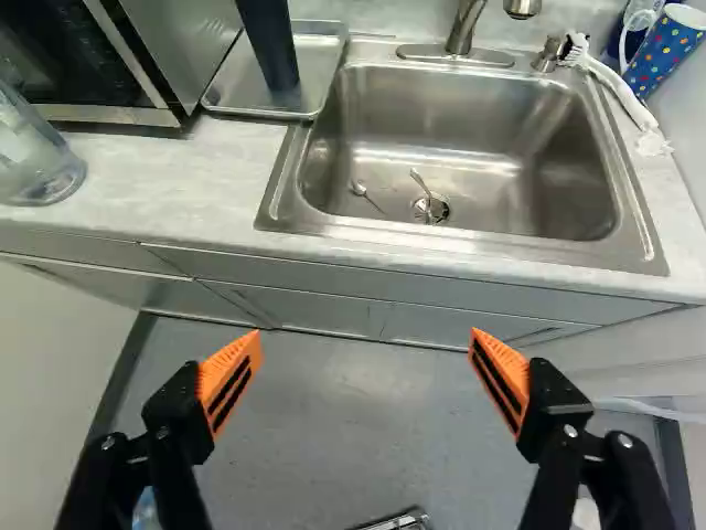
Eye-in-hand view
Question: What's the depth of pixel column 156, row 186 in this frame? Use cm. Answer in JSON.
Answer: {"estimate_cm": 44}

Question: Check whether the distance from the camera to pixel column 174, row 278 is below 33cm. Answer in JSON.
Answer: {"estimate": false}

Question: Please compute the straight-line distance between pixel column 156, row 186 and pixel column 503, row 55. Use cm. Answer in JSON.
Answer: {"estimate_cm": 76}

